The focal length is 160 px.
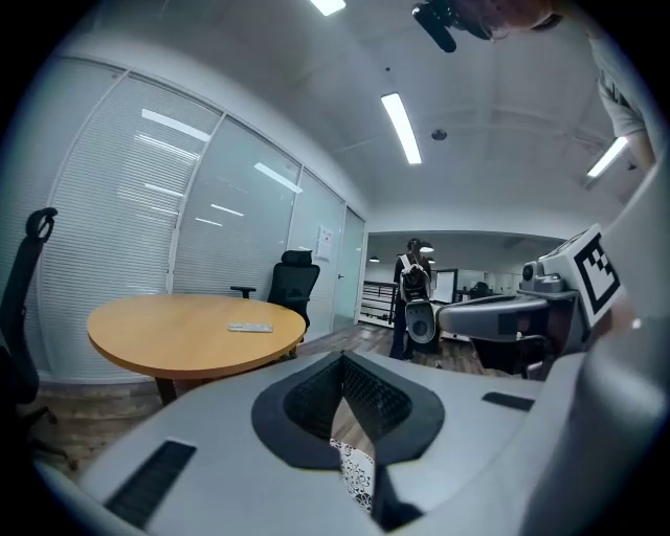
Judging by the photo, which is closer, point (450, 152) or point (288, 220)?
point (288, 220)

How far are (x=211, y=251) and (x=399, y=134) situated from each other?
2.41m

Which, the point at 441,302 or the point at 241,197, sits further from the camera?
the point at 441,302

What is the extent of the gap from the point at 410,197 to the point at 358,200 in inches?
44.28

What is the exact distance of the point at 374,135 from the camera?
2.28 meters

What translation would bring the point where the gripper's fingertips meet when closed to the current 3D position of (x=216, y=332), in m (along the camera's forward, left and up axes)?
(0.331, 0.417, -0.163)

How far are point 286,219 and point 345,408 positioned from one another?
1.90 metres

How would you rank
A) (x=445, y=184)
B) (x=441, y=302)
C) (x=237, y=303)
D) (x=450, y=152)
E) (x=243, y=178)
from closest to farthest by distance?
(x=237, y=303) < (x=243, y=178) < (x=441, y=302) < (x=450, y=152) < (x=445, y=184)

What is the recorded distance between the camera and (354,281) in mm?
3122

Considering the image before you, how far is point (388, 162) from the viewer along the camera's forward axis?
285.8 centimetres

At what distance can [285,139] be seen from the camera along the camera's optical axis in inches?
61.78

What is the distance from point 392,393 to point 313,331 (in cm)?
232.2

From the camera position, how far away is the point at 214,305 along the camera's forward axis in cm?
76.2

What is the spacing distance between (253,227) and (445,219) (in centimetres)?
312.3

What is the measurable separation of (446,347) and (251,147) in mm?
3725

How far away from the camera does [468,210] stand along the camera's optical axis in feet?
7.58

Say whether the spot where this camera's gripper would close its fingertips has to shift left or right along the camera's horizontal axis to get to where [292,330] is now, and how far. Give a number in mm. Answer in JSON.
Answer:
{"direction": "left", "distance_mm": 188}

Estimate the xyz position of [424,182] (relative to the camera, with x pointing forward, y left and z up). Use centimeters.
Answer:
(282.9, -186.0, 182.2)

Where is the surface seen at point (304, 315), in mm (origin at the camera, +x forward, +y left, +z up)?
(1287, 270, -395)

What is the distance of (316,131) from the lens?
6.452 feet

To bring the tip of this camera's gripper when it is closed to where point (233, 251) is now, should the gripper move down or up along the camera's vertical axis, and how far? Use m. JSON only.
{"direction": "up", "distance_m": 0.207}

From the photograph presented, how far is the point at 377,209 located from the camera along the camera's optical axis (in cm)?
338.9

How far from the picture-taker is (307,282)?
1432 millimetres

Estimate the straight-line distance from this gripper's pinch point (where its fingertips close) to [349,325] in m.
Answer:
3.15

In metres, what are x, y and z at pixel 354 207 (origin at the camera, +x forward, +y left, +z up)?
(2.939, -0.355, 1.192)

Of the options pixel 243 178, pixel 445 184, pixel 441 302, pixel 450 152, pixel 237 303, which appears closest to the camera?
pixel 237 303

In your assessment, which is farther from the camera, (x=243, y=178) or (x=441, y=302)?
(x=441, y=302)
